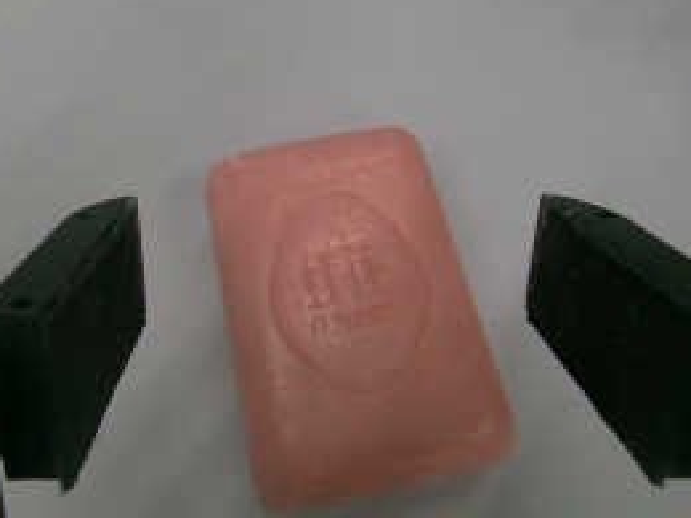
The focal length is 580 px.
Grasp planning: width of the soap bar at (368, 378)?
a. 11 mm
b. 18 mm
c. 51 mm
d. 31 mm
c.
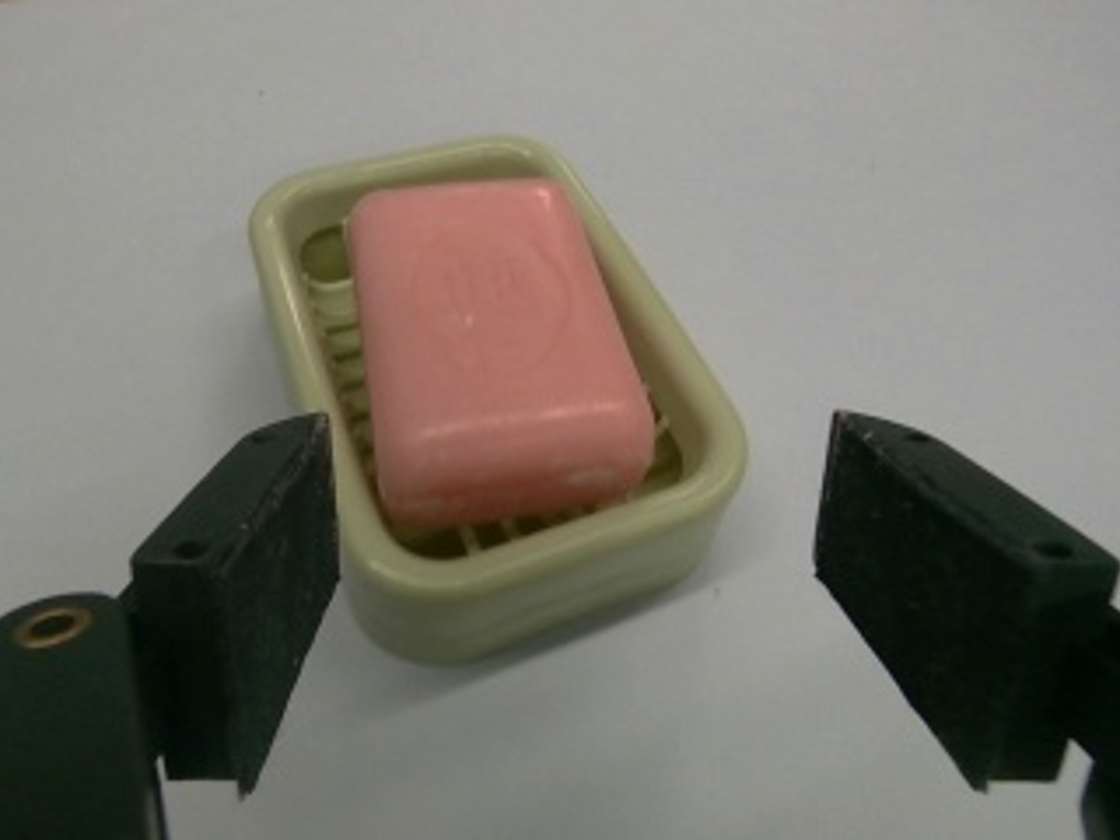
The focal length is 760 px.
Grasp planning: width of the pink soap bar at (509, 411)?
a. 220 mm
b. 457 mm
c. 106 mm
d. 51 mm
d.
